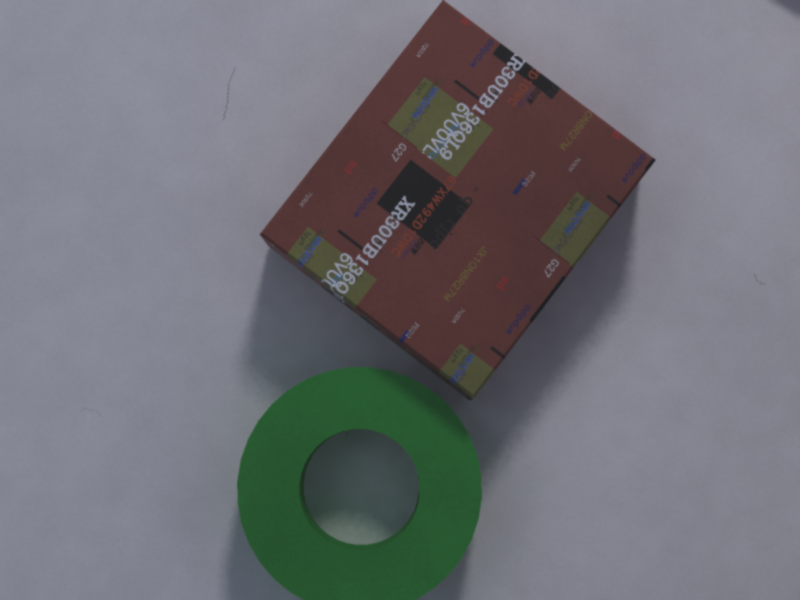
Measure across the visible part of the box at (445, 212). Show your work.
Real span ≈ 8.0 cm
Edge pixels: (364, 319), (548, 79)
Apparent span = sqrt((548 - 364)^2 + (319 - 79)^2) = 302 px
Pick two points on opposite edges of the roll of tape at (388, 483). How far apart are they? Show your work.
Real span ≈ 6.5 cm
Edge pixels: (237, 483), (481, 483)
Apparent span = 481 - 237 = 244 px
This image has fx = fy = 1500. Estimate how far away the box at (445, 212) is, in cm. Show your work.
Distance from the camera = focal length * real span / apparent span = 1500 * 8.0 / 302 = 39.7 cm
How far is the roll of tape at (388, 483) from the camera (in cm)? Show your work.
Distance from the camera = focal length * real span / apparent span = 1500 * 6.5 / 244 = 40.0 cm
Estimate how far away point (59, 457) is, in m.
0.416
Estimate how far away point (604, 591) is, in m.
0.413
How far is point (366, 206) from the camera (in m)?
0.394
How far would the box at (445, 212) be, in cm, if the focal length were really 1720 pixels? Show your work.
Distance from the camera = focal length * real span / apparent span = 1720 * 8.0 / 302 = 45.6 cm
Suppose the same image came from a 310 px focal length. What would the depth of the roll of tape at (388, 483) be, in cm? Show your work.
Distance from the camera = focal length * real span / apparent span = 310 * 6.5 / 244 = 8.3 cm
